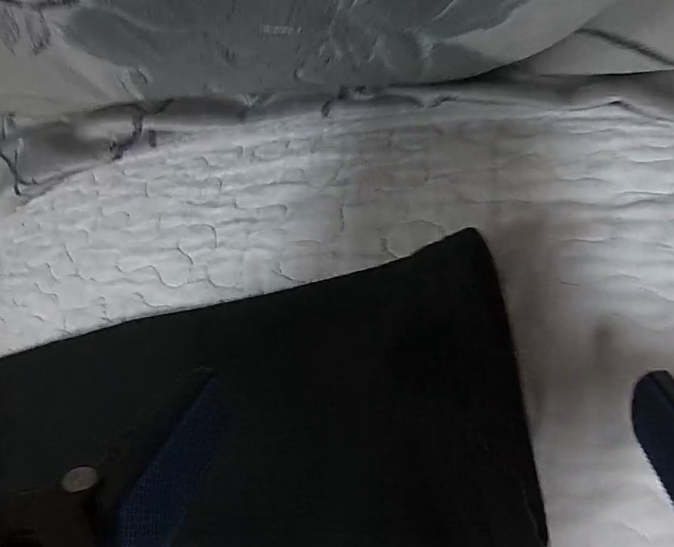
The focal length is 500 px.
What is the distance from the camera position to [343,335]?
0.157m

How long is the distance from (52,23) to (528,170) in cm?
17.8

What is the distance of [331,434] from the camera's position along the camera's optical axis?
146mm

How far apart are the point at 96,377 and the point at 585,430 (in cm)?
18.9

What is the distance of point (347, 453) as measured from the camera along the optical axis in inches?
5.60

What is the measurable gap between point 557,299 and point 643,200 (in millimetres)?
45

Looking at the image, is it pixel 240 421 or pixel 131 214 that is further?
pixel 131 214

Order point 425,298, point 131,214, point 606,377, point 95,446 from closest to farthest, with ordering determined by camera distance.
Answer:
point 606,377
point 425,298
point 95,446
point 131,214

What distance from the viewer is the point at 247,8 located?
0.131 meters

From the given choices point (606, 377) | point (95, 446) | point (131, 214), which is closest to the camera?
point (606, 377)

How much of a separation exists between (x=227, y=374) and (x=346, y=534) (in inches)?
2.65

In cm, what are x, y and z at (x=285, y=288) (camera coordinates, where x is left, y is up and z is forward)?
(1.8, -0.5, 17.5)

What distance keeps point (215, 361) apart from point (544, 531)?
12.1 centimetres

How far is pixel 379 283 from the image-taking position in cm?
16.0

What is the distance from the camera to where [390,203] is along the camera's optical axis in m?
0.172

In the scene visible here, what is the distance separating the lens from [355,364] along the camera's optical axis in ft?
0.499

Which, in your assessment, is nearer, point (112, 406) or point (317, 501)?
point (317, 501)

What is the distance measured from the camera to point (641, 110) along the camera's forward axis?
147mm

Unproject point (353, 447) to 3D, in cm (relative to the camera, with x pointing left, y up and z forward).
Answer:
(-0.3, -5.2, 14.2)

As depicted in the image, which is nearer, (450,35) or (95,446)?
(450,35)

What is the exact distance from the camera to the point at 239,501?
5.82 inches

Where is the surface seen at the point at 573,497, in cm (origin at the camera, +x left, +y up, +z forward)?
(-6.2, -6.4, 11.7)

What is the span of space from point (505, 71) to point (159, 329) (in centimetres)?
16.8
